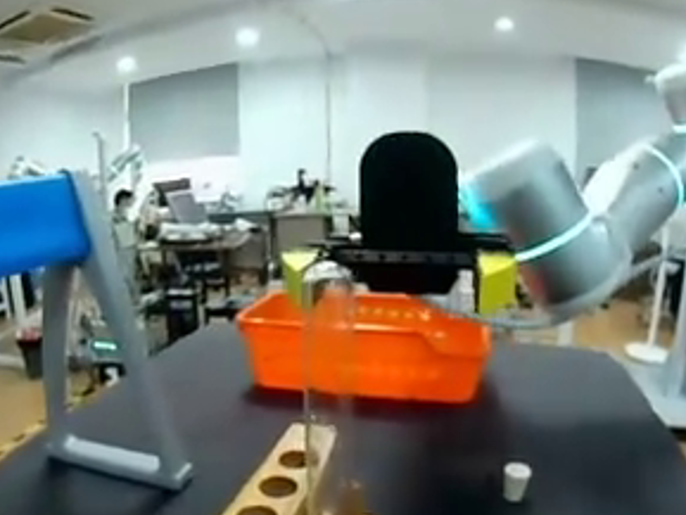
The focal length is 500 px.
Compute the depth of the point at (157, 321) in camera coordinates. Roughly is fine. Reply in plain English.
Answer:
The range from the camera to the point at (157, 321) is 2.6 meters.
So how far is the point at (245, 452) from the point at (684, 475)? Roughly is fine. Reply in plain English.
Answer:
The point at (245, 452) and the point at (684, 475) are 0.4 meters apart.
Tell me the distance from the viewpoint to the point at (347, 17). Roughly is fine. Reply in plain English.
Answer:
Seen from the camera, the point at (347, 17) lies at a depth of 4.2 meters.
